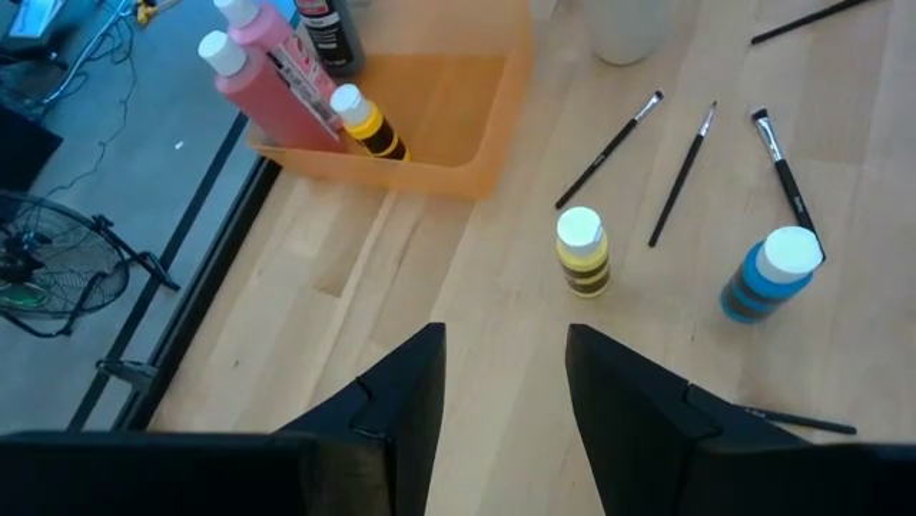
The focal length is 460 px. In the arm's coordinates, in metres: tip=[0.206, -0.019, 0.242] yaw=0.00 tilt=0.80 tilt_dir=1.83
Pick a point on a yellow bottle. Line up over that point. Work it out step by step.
Yellow bottle: pixel (583, 252)
Spot straight below the gripper: (569, 426)
Gap right in the picture ≈ 0.023 m
Gap up in the picture ≈ 0.095 m
Picture right, in the arm's axes = (cos(yaw), sin(yaw)) = (cos(0.00), sin(0.00)) = (1.000, 0.000)
Picture up, in the arm's axes = (-sin(yaw), cos(yaw)) = (0.000, 1.000)
Move = gap right * picture right + gap up * picture up = 0.023 * (1.000, 0.000) + 0.095 * (0.000, 1.000) = (0.023, 0.095) m
Goal = tip + move = (0.206, -0.019) + (0.023, 0.095) = (0.229, 0.076) m
Length of the move = sqrt(0.023^2 + 0.095^2) = 0.098 m
Lined up before the move (within 0.02 m)? 0.098 >= 0.02, so no
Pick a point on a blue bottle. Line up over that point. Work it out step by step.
Blue bottle: pixel (783, 258)
Spot straight below the gripper: (569, 426)
Gap right in the picture ≈ 0.124 m
Gap up in the picture ≈ 0.072 m
Picture right, in the arm's axes = (cos(yaw), sin(yaw)) = (cos(0.00), sin(0.00)) = (1.000, 0.000)
Picture up, in the arm's axes = (-sin(yaw), cos(yaw)) = (0.000, 1.000)
Move = gap right * picture right + gap up * picture up = 0.124 * (1.000, 0.000) + 0.072 * (0.000, 1.000) = (0.124, 0.072) m
Goal = tip + move = (0.206, -0.019) + (0.124, 0.072) = (0.330, 0.053) m
Length of the move = sqrt(0.124^2 + 0.072^2) = 0.143 m
Lined up before the move (within 0.02 m)? 0.143 >= 0.02, so no
